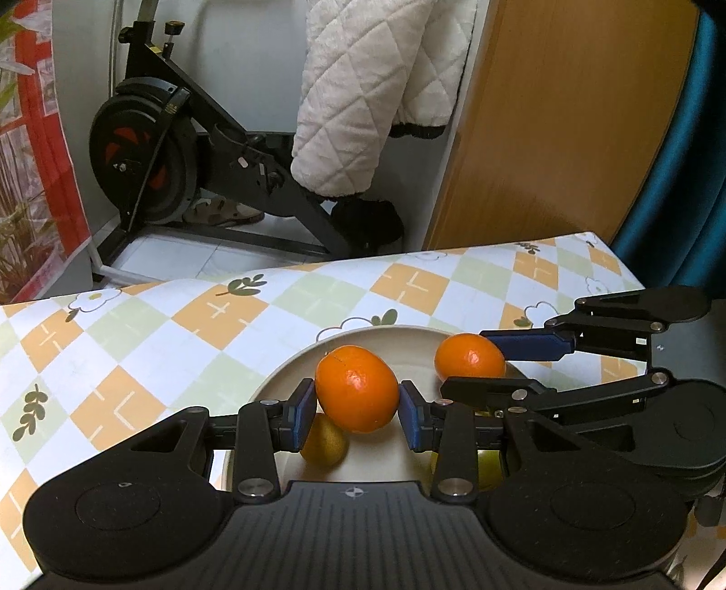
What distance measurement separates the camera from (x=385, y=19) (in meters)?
0.38

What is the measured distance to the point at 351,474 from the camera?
0.551 feet

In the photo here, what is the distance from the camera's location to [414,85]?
496 millimetres

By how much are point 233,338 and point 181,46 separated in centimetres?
116.6

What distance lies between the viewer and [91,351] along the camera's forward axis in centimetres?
19.6

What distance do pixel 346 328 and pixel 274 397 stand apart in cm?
8.6

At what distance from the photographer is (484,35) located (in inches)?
12.32

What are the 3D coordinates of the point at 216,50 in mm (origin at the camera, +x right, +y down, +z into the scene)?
(-453, -839, 805)

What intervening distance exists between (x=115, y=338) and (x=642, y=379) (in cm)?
31.6

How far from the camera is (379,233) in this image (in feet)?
3.40

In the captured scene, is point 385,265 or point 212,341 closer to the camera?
point 212,341

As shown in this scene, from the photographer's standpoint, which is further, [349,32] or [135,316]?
[349,32]

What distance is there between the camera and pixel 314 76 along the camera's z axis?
48.7cm

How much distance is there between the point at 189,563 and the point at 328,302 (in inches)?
9.05

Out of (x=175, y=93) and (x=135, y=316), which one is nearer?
(x=135, y=316)

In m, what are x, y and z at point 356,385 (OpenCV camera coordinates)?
(0.000, 0.033, 0.138)

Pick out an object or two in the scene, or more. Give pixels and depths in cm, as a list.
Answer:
- diamond-patterned tablecloth [135, 344]: 20.9 cm
- white quilted coat [363, 91]: 46.6 cm
- round cream plate [290, 368]: 18.6 cm
- larger orange mandarin [356, 387]: 13.8 cm
- black exercise bike [150, 150]: 76.0 cm

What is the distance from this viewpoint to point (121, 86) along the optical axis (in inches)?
24.74
